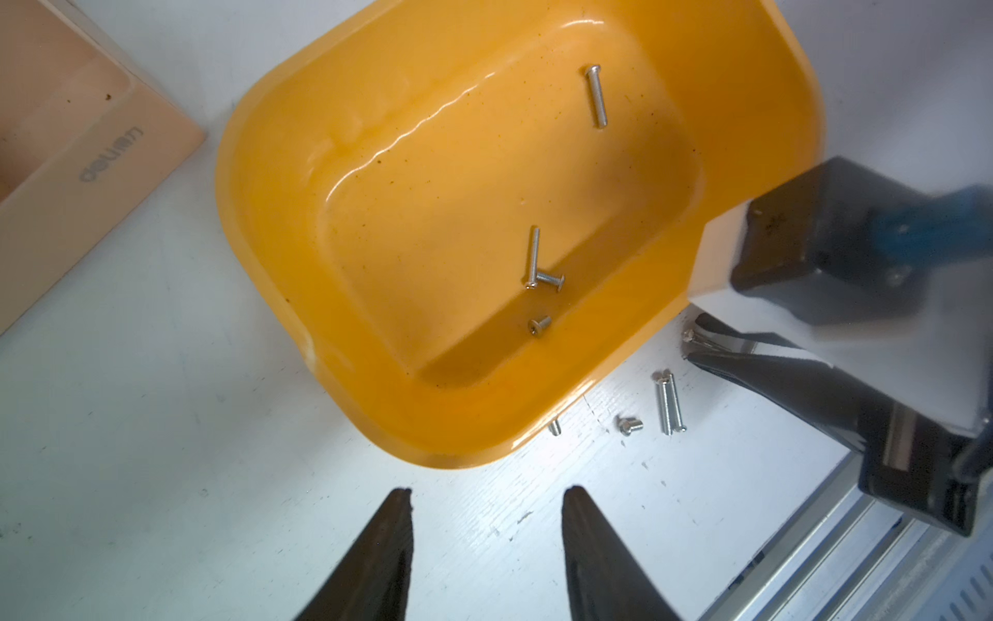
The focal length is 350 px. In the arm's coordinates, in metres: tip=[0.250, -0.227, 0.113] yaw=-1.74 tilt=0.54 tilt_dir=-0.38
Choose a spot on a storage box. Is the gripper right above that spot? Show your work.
Storage box: at (94, 138)
Spot straight below the gripper: (479, 454)
Error right in the image ≈ -0.156 m
Error up in the image ≈ 0.119 m
Image right, in the arm's axes = (cos(yaw), sin(yaw)) = (cos(-1.74), sin(-1.74)) = (-0.168, -0.986)
Image up, in the arm's axes = (-sin(yaw), cos(yaw)) = (0.986, -0.168)
Move = error right * image right + error up * image up = -0.156 * (-0.168, -0.986) + 0.119 * (0.986, -0.168) = (0.144, 0.134) m
Target = tip + move = (0.250, -0.227) + (0.144, 0.134) = (0.394, -0.093) m
Distance to move = sqrt(0.144^2 + 0.134^2) = 0.197 m
Lined up (within 0.02 m)? 0.197 >= 0.02, so no
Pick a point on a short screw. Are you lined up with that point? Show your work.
Short screw: at (543, 277)
Spot straight below the gripper: (479, 454)
Error right in the image ≈ 0.042 m
Error up in the image ≈ 0.072 m
Image right, in the arm's axes = (cos(yaw), sin(yaw)) = (cos(-1.74), sin(-1.74)) = (-0.168, -0.986)
Image up, in the arm's axes = (-sin(yaw), cos(yaw)) = (0.986, -0.168)
Move = error right * image right + error up * image up = 0.042 * (-0.168, -0.986) + 0.072 * (0.986, -0.168) = (0.064, -0.054) m
Target = tip + move = (0.250, -0.227) + (0.064, -0.054) = (0.314, -0.281) m
Distance to move = sqrt(0.064^2 + (-0.054)^2) = 0.084 m
Lined up (within 0.02 m)? 0.084 >= 0.02, so no
